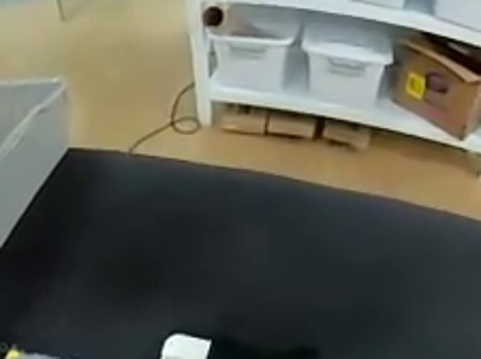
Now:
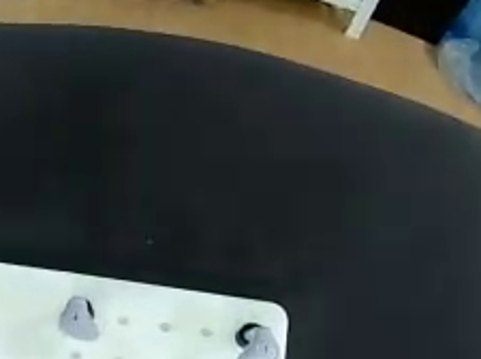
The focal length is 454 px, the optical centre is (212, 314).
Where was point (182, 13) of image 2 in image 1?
[340, 162]
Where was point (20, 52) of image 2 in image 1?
[341, 213]
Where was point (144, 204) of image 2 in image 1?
[462, 341]
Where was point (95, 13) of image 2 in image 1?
[263, 159]
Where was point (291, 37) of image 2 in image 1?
[436, 184]
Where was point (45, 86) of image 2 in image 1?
[373, 246]
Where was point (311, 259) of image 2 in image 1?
out of view
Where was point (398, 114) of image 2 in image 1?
out of view
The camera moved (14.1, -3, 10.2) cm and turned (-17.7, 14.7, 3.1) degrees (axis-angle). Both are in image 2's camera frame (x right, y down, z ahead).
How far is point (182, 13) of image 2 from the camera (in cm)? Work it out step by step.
Same point in image 1: (340, 162)
Lens distortion: too large to triangulate
Estimated depth ≈ 125.9 cm
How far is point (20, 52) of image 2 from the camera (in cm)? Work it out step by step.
Same point in image 1: (341, 213)
Lens distortion: too large to triangulate
Estimated depth ≈ 24.9 cm
